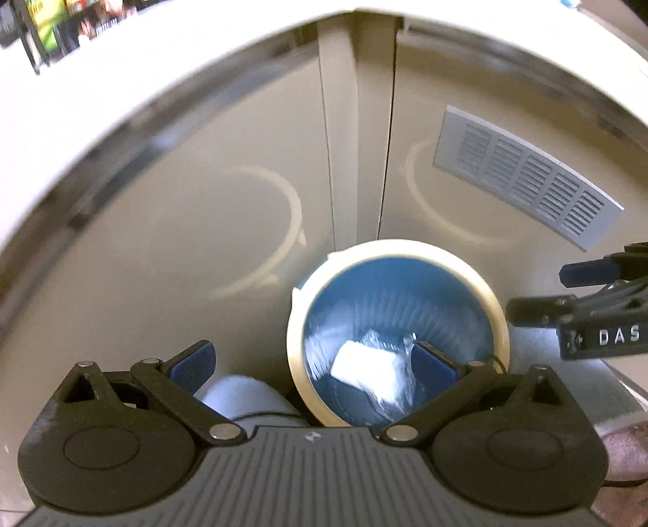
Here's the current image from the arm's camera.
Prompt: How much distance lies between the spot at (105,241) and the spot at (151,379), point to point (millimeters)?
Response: 123 mm

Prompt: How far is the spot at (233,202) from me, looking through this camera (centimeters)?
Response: 24.6 cm

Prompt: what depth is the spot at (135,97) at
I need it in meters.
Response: 0.120 m

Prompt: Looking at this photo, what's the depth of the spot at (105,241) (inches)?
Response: 6.2 in

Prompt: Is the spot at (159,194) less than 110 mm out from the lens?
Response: no

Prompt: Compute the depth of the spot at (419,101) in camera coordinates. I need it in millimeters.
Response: 263 mm

